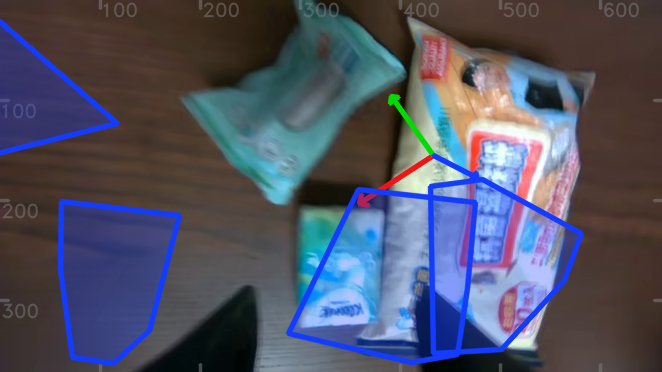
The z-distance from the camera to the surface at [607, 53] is 28cm.
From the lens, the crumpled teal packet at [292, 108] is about 19cm away.
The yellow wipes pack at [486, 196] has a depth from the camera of 21cm.
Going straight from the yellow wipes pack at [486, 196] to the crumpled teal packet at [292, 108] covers 13cm.
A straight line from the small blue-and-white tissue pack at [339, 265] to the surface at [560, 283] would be 20cm long.
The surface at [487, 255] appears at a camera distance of 21cm.
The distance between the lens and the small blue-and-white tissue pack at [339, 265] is 20cm.
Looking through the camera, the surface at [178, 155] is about 21cm away.
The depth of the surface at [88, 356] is 20cm.
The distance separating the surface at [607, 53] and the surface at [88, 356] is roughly 44cm.
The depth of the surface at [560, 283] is 28cm.
